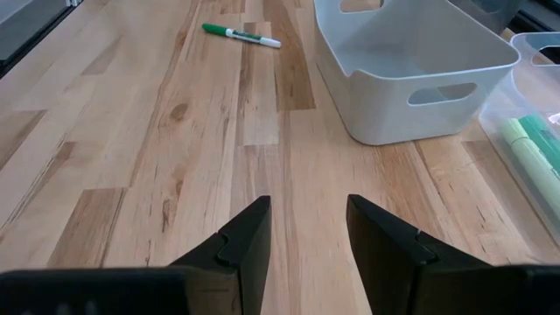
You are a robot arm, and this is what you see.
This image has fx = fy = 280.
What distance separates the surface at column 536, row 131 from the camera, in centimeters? 24.2 centimeters.
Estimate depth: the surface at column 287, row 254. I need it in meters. 0.206 meters.
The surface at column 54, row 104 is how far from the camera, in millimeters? 330 millimeters.
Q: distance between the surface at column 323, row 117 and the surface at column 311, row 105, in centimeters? 2.4 centimeters.
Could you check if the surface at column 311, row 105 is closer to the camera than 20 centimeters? No.
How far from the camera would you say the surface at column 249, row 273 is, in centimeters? 7.0 centimeters.
